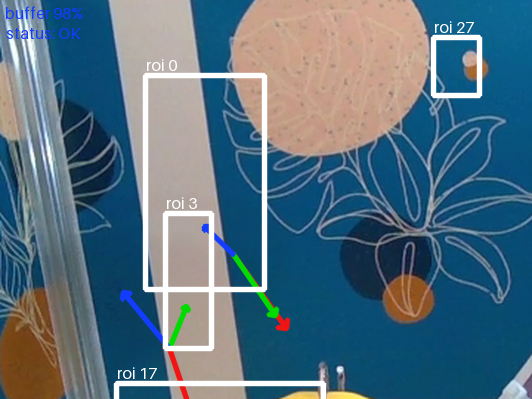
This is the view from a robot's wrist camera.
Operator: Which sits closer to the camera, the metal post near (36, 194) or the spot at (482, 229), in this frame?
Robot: The spot at (482, 229) is nearer the lens.
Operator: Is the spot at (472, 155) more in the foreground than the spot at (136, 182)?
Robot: Yes.
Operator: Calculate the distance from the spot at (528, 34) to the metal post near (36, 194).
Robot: It comes to 648 mm.
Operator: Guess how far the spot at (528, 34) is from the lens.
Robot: I'd say 619 mm.
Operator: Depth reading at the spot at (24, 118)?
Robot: The spot at (24, 118) sits about 796 mm away.
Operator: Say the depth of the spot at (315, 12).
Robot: Around 691 mm.
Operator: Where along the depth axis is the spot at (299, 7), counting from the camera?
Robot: The spot at (299, 7) sits about 696 mm away.
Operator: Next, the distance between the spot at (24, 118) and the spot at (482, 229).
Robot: Straight line: 603 mm.
